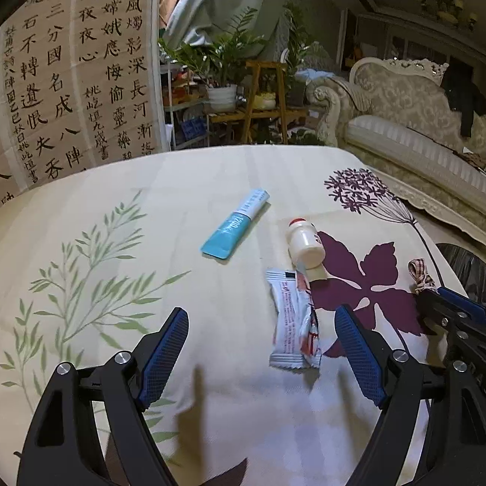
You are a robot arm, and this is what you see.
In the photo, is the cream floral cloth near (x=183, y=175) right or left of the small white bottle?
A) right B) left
B) left

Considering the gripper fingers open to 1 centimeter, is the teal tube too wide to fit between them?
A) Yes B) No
A) Yes

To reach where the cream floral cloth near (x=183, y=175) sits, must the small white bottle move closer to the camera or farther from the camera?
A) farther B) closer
A) farther

